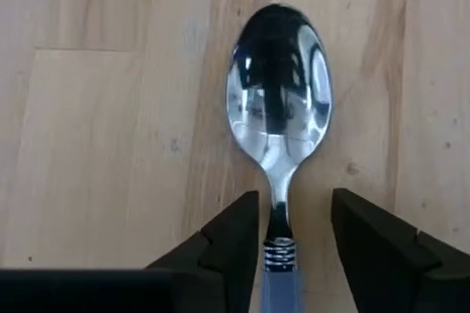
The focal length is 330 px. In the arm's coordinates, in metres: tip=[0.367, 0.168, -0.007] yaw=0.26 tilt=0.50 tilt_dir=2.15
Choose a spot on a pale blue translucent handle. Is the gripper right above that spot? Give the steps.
Pale blue translucent handle: pixel (282, 301)
Going straight down, the gripper lands at: (294, 201)
Error right in the picture ≈ -0.002 m
Error up in the picture ≈ -0.027 m
Picture right, in the arm's axes = (cos(yaw), sin(yaw)) = (cos(0.26), sin(0.26)) = (0.966, 0.257)
Picture up, in the arm's axes = (-sin(yaw), cos(yaw)) = (-0.257, 0.966)
Move = error right * picture right + error up * picture up = -0.002 * (0.966, 0.257) + (-0.027) * (-0.257, 0.966) = (0.005, -0.027) m
Target = tip + move = (0.367, 0.168) + (0.005, -0.027) = (0.372, 0.141) m
Distance to move = sqrt(0.005^2 + (-0.027)^2) = 0.027 m
Lined up (within 0.02 m)? 0.027 >= 0.02, so no
